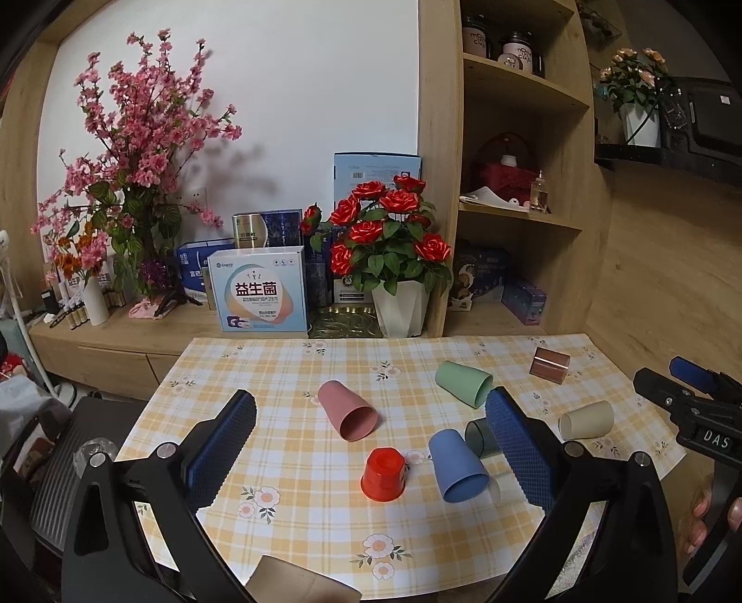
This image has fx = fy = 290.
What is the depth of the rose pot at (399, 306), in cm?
76.0
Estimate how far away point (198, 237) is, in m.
0.945
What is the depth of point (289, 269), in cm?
72.7
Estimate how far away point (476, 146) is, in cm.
81.9
